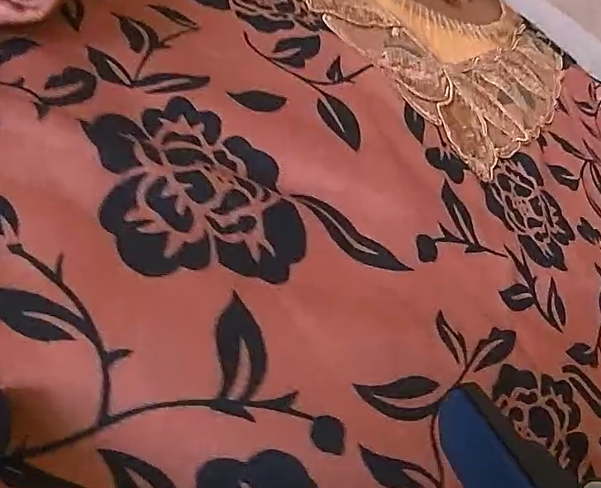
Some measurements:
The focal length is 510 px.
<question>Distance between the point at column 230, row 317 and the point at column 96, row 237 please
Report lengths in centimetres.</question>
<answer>approx 4.1 cm</answer>
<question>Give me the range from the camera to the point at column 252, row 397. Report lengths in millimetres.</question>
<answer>I'd estimate 123 mm.</answer>
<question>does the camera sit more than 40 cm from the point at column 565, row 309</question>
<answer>no</answer>
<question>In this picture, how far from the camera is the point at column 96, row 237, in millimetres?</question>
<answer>Roughly 126 mm from the viewpoint.</answer>
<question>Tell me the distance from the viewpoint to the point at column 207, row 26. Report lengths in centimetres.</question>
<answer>Approximately 19.2 cm.</answer>
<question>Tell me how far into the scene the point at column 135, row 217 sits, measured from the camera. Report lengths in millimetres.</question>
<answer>Roughly 134 mm.</answer>
